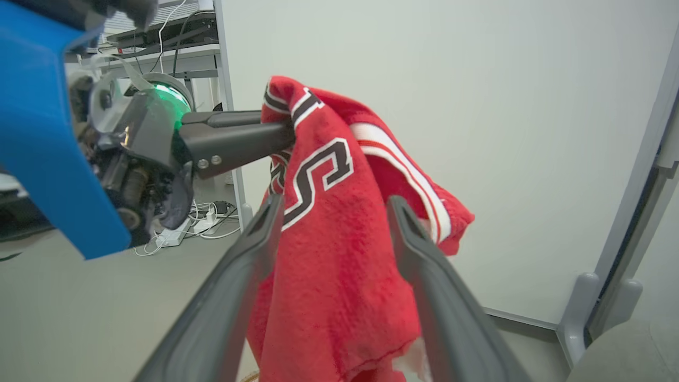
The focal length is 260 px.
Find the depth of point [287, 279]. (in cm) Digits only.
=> 12.4
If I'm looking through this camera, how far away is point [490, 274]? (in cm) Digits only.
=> 63.9
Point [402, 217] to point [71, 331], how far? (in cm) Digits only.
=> 107.4
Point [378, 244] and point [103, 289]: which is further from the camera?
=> point [103, 289]
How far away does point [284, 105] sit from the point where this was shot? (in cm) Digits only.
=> 12.1
